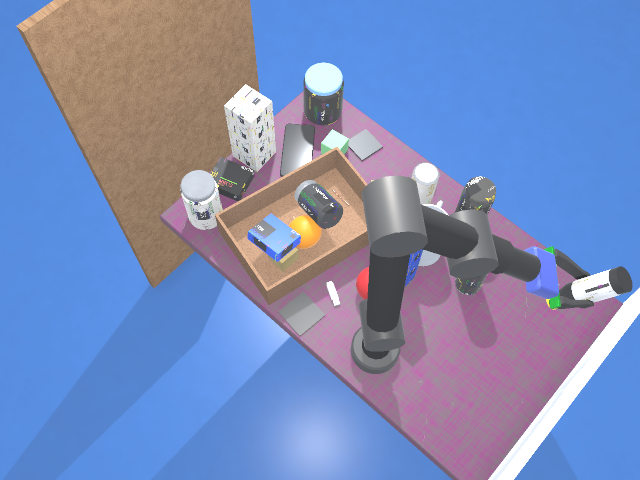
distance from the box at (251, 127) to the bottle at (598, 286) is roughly 2 feet
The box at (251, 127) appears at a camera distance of 5 feet.
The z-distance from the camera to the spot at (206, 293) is 7 feet.
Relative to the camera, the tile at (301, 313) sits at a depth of 5 feet.
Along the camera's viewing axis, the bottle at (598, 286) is 4 feet out.
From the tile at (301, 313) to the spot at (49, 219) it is 4 feet.
